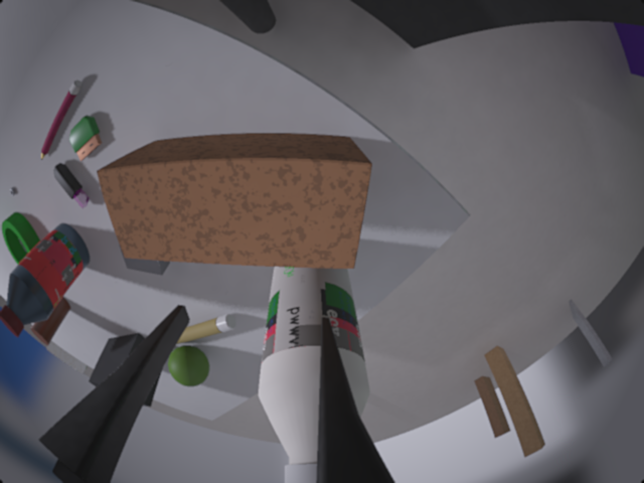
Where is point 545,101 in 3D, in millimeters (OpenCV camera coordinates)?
(1005, -630, 662)

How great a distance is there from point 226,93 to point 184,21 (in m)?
0.064

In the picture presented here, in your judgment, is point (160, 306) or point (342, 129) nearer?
point (342, 129)

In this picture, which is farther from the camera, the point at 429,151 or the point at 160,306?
the point at 429,151

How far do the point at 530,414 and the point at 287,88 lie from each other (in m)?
2.542

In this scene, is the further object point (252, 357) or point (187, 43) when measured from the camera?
point (252, 357)

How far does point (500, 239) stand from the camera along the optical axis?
1.080m

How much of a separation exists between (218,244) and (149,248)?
45 millimetres

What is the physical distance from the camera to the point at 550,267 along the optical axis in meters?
1.252

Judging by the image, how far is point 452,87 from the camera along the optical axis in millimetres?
684

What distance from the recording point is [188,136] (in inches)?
5.66

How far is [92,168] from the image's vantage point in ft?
0.471

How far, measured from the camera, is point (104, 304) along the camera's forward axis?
23.9cm

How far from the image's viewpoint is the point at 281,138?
0.433 ft

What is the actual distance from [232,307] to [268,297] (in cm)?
4.3

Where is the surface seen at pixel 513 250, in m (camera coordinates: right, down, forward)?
(1.094, 0.049, 1.127)

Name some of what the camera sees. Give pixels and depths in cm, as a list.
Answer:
- ball (188,365): 24.2 cm
- box (240,199): 10.4 cm
- marker (208,328): 23.6 cm
- cylinder (54,321): 20.4 cm
- plug (85,137): 12.1 cm
- bottle (301,357): 10.6 cm

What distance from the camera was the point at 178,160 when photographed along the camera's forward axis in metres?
0.093
